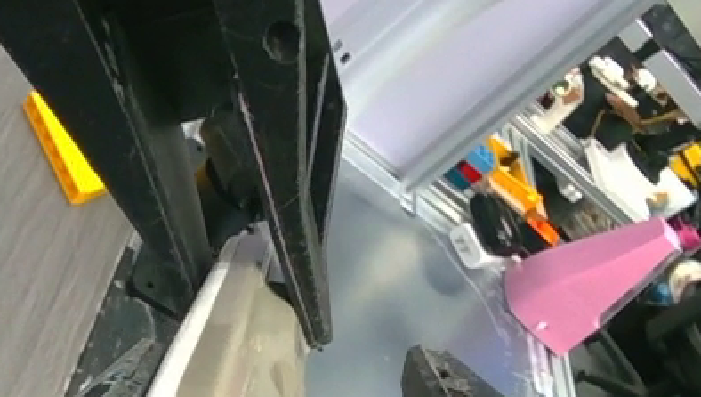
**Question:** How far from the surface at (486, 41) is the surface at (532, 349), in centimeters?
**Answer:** 37.8 cm

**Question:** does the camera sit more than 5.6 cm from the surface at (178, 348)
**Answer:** yes

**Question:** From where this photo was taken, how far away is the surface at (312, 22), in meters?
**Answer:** 0.201 m

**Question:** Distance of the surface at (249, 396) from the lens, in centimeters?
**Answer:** 12.4 cm

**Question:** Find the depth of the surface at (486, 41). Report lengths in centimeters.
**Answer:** 86.7 cm

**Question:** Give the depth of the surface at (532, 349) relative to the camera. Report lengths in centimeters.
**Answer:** 95.6 cm

